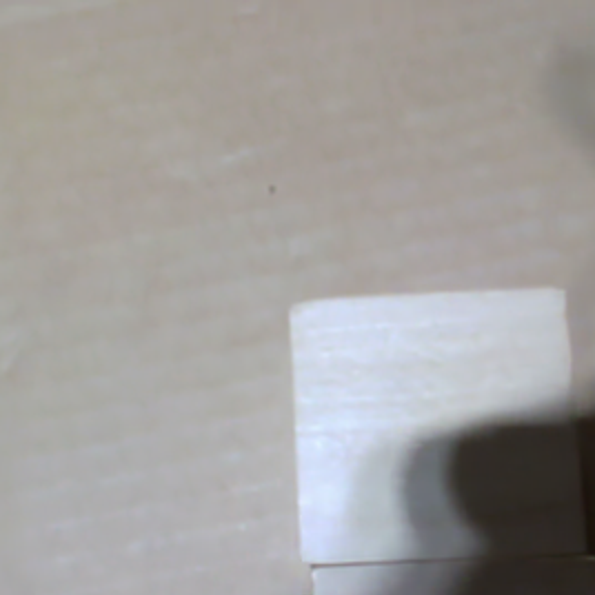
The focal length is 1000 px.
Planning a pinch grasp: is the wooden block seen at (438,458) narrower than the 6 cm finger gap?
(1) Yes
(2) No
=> 1
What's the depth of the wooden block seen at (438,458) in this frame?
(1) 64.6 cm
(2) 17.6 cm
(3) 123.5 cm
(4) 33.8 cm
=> 2
